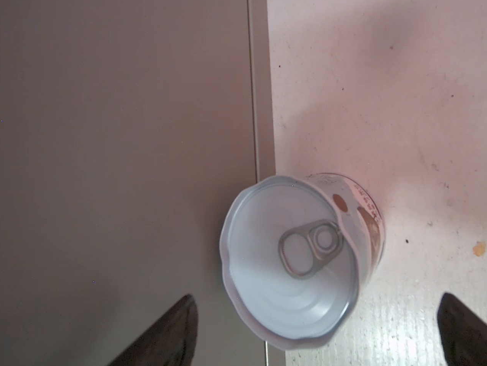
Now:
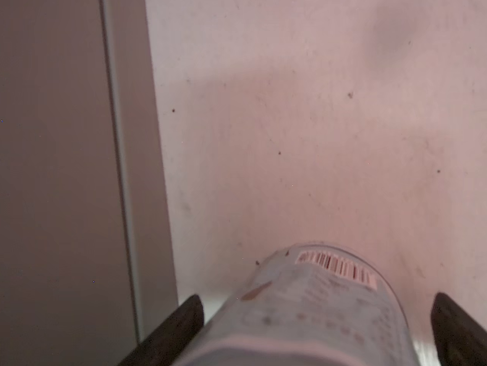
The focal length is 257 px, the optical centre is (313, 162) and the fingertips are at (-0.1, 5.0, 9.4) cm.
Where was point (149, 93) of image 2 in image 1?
[266, 55]
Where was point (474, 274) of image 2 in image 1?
[475, 168]
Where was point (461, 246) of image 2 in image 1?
[466, 148]
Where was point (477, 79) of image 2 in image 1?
[486, 28]
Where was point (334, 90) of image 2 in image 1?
[380, 45]
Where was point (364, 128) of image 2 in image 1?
[400, 69]
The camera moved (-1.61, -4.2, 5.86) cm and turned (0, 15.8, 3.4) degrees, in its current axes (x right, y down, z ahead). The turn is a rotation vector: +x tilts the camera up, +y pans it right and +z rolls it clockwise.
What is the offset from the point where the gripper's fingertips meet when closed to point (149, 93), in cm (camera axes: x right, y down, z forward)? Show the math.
In image 1: (266, 55)
Lens distortion: small, but non-square pixels can throw off triangulation
Depth ≈ 11.8 cm
Right of the camera ≈ -7.5 cm
Down from the camera ≈ -3.0 cm
Offset = (right, down, depth) − fingertips = (-7.5, -3.0, 11.8) − (-0.1, 5.0, 9.4) = (-7.4, -8.0, 2.4) cm
Between the fingers? no
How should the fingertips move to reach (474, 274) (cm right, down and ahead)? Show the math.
In image 1: (475, 168)
Lens distortion: small
With the camera's turn undone = (475, 168) rotated by (0, -15.8, -3.4) degrees = (389, 161)
Disparity in y = 161 − 274 = -113 px
Pixels from centre = 161 − 162 = -1 px
Depth = (focal length × move down − pixels from centre × move ahead) / disparity = (257 × (-4.2) − (-1) × 5.86) / (-113) = (-1079.4 − (-5.86)) / (-113) = -1073.54 / (-113) = 9.5 cm
Right of the camera ≈ 5.9 cm
Down from the camera ≈ 3.9 cm
Offset = (right, down, depth) − fingertips = (5.9, 3.9, 9.5) − (-0.1, 5.0, 9.4) = (6.0, -1.1, 0.1) cm
Between the fingers? no
